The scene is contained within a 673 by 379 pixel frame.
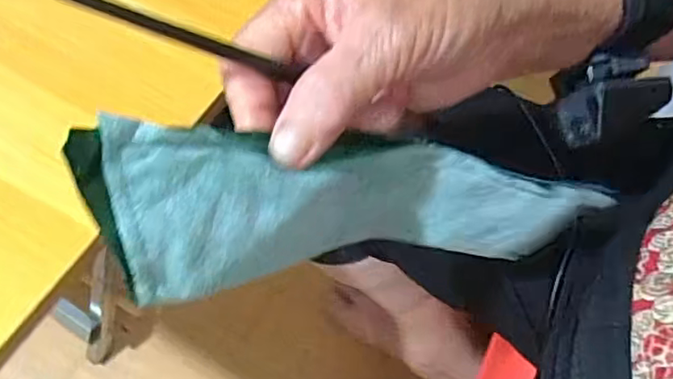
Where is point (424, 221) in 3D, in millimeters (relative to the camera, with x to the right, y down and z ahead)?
(43, 15, 294)

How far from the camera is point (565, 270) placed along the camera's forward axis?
386 millimetres

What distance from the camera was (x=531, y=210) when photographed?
295 millimetres

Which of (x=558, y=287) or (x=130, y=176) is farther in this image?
(x=558, y=287)

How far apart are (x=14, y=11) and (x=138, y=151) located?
0.247 meters

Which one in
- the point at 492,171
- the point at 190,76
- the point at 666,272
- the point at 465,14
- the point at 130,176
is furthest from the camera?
the point at 190,76

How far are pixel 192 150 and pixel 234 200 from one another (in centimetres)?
2.3

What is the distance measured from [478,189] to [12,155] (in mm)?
244

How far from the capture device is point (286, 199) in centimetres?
22.5

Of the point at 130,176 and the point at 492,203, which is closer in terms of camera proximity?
the point at 130,176

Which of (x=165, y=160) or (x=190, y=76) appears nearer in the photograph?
(x=165, y=160)

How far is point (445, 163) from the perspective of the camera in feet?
0.860

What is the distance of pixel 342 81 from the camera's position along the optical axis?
211 millimetres

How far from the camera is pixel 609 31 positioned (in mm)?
277

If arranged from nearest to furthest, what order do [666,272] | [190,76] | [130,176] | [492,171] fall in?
[130,176], [492,171], [666,272], [190,76]

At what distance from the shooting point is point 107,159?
0.618ft

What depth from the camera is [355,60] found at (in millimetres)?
214

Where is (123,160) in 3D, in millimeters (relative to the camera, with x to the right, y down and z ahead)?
(-67, -9, 193)

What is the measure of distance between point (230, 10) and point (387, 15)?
0.197 meters

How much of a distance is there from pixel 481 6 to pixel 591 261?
0.718 feet

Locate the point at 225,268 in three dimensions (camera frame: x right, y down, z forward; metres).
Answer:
(-0.040, 0.028, 0.217)

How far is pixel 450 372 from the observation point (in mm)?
651
